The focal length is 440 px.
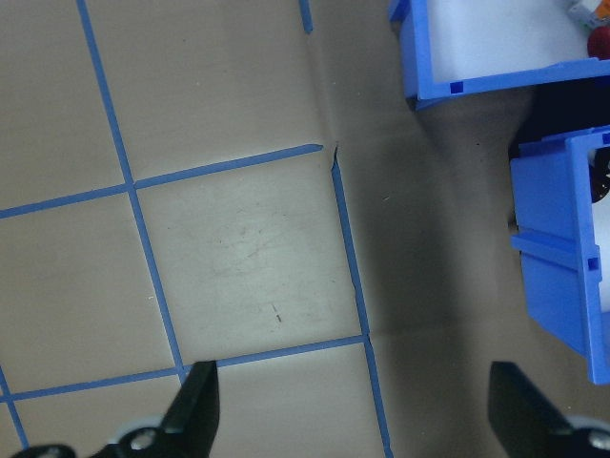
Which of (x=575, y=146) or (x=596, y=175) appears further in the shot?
(x=596, y=175)

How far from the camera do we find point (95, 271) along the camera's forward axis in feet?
1.79

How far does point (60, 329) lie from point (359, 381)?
0.39 meters

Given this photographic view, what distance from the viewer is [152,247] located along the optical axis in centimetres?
53.6

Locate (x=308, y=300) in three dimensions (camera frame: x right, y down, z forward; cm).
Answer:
(-0.1, 8.6, 53.8)

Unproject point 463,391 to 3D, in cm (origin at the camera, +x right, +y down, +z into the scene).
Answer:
(19.3, 20.2, 55.1)

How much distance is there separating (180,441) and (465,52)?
0.47 metres

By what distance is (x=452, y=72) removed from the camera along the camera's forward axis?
0.47 metres

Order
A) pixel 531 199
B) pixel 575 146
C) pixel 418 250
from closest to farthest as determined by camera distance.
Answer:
pixel 575 146 → pixel 531 199 → pixel 418 250

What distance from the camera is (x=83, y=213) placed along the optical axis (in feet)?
1.74

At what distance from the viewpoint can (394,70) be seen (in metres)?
0.48

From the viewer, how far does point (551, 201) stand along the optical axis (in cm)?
40.6

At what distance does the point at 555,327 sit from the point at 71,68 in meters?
0.60

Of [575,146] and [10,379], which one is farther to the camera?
[10,379]

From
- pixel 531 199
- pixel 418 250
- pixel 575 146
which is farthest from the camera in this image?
pixel 418 250

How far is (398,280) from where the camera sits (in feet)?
1.73

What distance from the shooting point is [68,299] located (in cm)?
55.4

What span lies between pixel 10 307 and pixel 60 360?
0.09m

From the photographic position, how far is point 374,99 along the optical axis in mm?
491

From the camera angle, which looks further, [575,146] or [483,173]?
[483,173]

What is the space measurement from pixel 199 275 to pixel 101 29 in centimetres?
30.0

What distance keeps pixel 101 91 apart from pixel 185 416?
1.602 ft

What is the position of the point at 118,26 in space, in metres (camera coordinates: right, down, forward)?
(-0.212, -0.226, 0.489)
